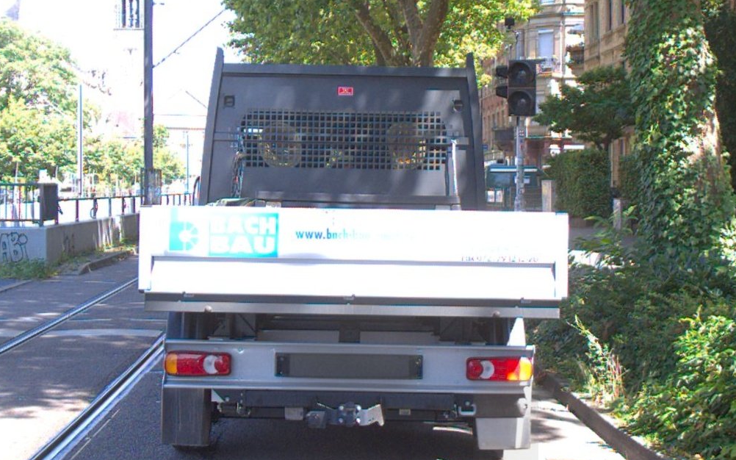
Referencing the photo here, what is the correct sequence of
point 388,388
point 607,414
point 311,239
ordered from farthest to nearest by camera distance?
point 607,414, point 388,388, point 311,239

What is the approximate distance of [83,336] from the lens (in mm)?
12024

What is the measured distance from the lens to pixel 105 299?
1631cm

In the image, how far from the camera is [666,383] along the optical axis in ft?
26.9

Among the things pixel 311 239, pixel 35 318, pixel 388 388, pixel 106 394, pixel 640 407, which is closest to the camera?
pixel 311 239

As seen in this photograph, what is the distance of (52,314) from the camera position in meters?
14.1

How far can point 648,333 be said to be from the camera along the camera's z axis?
8.85 metres

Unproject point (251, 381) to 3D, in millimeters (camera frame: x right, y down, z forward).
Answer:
(-605, 750, 6170)

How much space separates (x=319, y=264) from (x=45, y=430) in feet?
8.48

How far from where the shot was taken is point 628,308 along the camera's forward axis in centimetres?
992

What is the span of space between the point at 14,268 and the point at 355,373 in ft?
49.3

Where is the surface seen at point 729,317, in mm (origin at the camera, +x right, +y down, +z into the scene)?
(2317, 534, 7712)

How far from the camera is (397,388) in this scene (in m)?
6.15

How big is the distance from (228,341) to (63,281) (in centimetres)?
1313

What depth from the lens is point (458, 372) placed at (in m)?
6.22

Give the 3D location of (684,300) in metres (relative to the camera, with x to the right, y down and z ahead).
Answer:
(2.27, 0.48, 8.61)

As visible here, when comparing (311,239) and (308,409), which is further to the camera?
(308,409)

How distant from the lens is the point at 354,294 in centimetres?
576

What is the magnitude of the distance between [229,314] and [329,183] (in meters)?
2.33

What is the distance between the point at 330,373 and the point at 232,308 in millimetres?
690

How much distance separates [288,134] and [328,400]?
251cm

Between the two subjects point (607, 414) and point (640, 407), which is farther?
point (607, 414)

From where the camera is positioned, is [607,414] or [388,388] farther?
[607,414]
